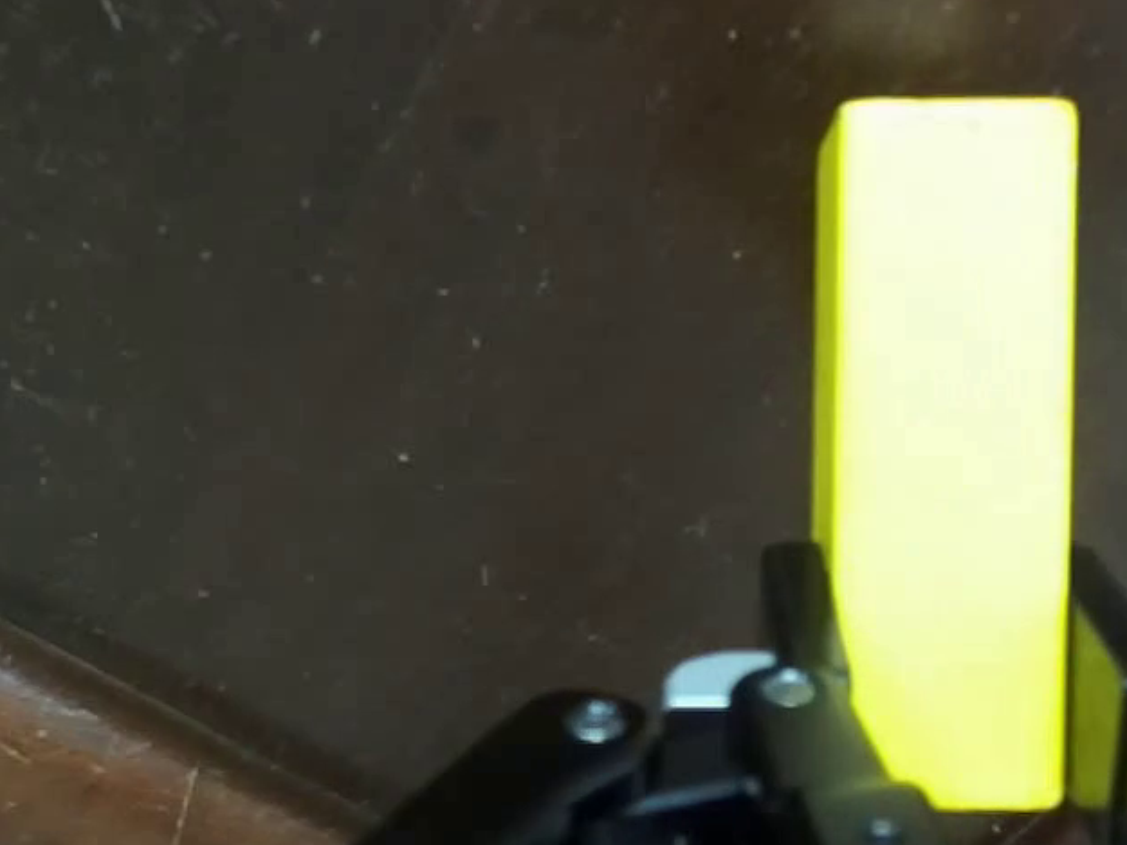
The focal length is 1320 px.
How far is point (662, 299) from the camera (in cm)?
22.5
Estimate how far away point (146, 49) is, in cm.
21.1
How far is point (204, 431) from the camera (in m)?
0.25
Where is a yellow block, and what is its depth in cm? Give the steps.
Location: (942, 454)
Endpoints: (816, 451), (1070, 455)
Span in pixels = √((1070 − 816)² + (455 − 451)²) = 254 px
True span ≈ 2.9 cm
Distance = focal length × true span ÷ span in pixels = 1320 × 2.9 ÷ 254 = 15.1 cm
